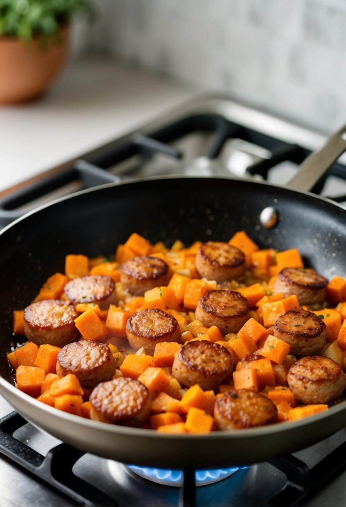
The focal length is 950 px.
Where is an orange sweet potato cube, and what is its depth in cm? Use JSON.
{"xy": [91, 326], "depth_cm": 63.8}
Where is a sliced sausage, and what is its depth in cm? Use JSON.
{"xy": [202, 364], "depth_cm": 57.9}
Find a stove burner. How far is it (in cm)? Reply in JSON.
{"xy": [178, 475], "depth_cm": 58.4}
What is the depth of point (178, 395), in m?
0.58
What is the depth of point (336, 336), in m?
0.65
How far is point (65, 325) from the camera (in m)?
0.64
